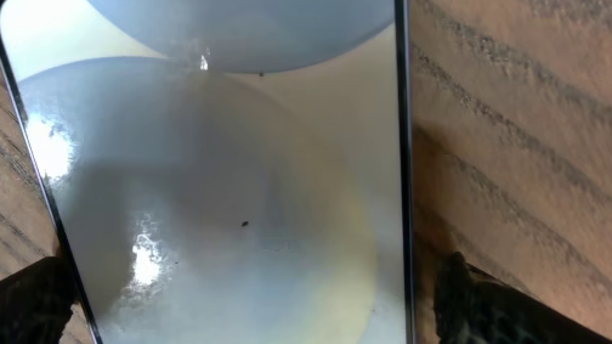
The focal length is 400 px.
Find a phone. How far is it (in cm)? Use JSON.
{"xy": [203, 61], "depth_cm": 7.7}
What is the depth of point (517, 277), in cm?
9.9
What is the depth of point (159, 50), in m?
0.078
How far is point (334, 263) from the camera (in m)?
0.088
